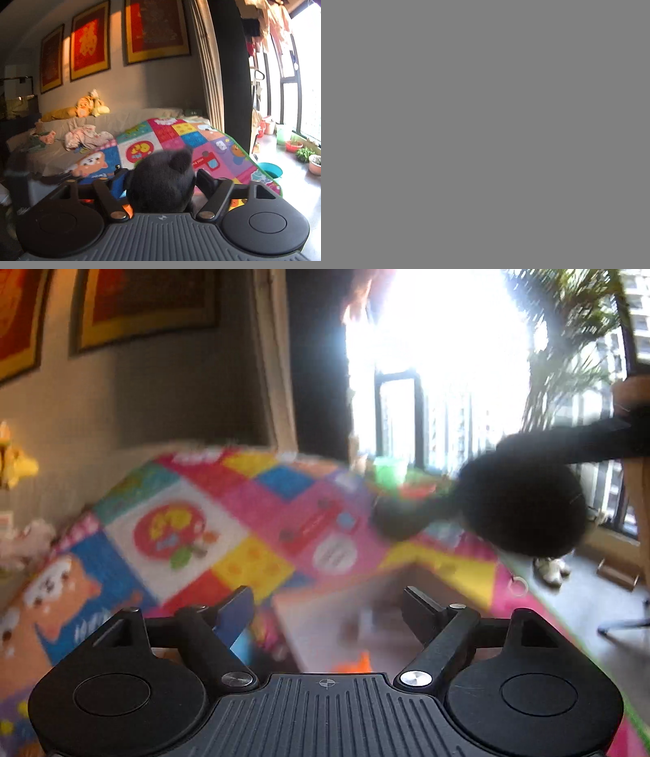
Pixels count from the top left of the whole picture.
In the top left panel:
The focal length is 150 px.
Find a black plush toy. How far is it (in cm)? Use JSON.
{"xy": [162, 180], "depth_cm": 10.8}
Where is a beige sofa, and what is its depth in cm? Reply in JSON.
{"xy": [90, 125], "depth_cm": 150.1}
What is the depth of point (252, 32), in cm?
158.5
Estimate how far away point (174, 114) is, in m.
1.30
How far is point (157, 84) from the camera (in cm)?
149.6
